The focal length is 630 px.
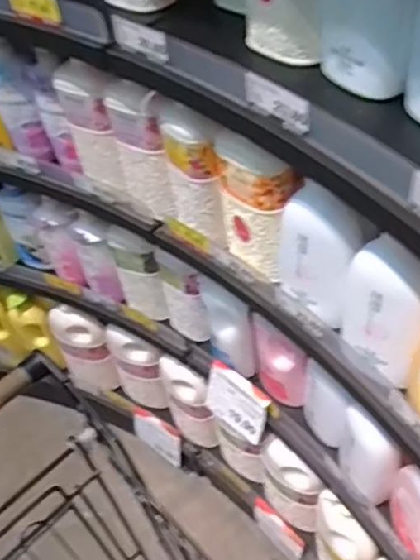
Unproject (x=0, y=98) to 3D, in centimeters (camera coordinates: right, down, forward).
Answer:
(-36.0, -31.3, 115.4)

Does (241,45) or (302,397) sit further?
(302,397)

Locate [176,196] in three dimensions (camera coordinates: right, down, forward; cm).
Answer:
(-4.9, -12.4, 96.5)

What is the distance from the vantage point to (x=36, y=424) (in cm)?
180.2

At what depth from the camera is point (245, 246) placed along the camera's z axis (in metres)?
0.90

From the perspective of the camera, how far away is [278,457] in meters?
1.19

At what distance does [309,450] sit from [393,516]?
0.21 m

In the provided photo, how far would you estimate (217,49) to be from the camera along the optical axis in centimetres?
77.3

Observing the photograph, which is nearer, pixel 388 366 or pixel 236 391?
pixel 388 366

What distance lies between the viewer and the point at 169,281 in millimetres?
1221

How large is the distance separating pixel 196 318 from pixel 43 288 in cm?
41.6

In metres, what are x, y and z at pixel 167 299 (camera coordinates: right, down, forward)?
(-0.082, 0.039, 1.253)

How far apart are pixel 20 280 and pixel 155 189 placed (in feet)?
2.17

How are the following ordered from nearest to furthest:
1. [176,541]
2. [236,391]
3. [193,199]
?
[176,541], [193,199], [236,391]

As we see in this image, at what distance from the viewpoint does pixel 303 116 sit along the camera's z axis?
2.049ft

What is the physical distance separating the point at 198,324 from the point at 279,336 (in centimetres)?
25.3

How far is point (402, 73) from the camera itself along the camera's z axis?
0.63 meters

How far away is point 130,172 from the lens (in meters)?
1.03

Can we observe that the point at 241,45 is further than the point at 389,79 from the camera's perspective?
Yes

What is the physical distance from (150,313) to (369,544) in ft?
2.06

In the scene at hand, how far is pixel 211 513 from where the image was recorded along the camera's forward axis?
4.811 ft

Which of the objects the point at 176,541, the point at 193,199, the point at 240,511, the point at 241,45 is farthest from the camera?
the point at 240,511

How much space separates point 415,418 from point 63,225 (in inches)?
34.17
